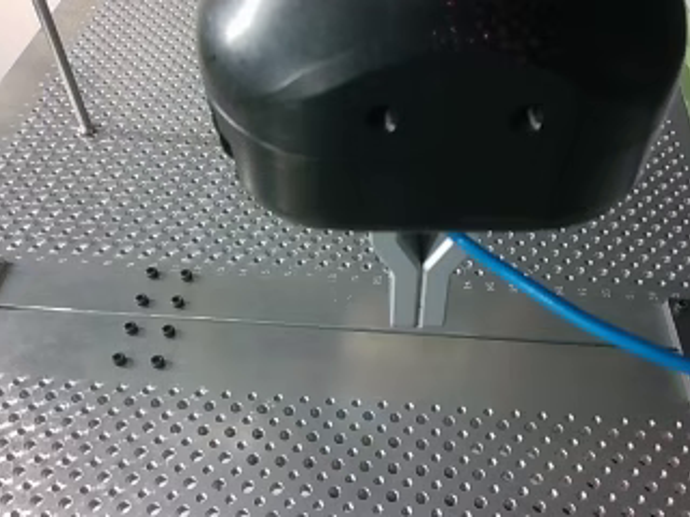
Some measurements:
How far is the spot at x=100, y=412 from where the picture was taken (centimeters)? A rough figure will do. Roughly 49 centimeters
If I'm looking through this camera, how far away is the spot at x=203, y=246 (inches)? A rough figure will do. Roughly 24 inches
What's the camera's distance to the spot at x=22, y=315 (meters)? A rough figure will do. Roughly 0.55 meters
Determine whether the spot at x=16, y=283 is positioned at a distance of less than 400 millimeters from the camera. No
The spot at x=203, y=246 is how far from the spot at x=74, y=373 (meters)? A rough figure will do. Roughly 0.16 meters
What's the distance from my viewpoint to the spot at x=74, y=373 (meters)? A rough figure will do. Roughly 0.51 meters
